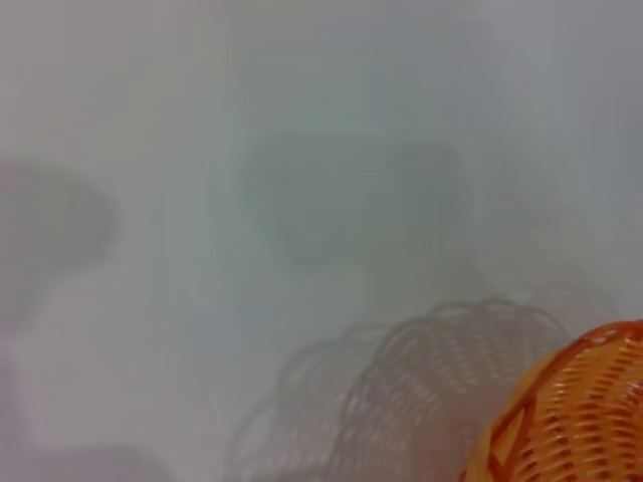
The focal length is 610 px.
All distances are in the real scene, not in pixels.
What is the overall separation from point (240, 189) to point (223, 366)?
63 millimetres

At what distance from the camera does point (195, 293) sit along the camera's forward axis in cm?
20.0

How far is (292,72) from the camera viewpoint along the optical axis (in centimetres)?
24.7

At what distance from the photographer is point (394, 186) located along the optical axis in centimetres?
26.2

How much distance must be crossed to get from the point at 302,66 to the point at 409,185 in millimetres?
68

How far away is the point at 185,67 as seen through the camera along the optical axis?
22.0 centimetres

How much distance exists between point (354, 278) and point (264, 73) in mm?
87

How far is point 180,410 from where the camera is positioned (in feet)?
0.61

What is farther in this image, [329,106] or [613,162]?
[613,162]

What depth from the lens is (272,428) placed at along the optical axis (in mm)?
203

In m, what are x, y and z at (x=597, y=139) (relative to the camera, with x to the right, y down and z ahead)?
(0.166, -0.062, 0.363)

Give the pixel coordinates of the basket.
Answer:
[578, 411]

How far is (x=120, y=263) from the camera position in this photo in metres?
0.19

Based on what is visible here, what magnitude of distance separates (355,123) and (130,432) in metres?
0.15

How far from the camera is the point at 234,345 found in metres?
0.20

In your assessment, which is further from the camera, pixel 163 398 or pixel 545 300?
pixel 545 300

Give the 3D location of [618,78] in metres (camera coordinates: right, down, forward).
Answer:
(0.194, -0.106, 0.396)

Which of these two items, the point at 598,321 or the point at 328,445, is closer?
the point at 328,445
